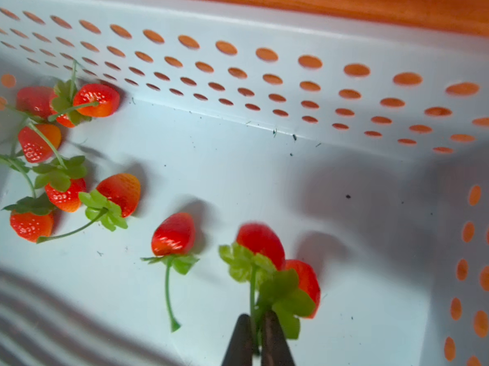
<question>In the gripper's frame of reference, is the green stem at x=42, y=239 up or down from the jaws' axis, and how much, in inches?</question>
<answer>Down 0.9 inches</answer>
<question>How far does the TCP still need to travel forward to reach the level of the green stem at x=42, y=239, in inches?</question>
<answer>Approx. 2.8 inches</answer>
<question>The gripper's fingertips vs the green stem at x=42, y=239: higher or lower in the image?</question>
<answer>Lower</answer>
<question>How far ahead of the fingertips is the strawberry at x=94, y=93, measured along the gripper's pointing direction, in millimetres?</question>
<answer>Approx. 108 millimetres</answer>
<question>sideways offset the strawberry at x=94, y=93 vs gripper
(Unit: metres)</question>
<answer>Left 0.101 metres</answer>
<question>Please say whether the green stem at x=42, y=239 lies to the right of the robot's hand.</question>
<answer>No</answer>
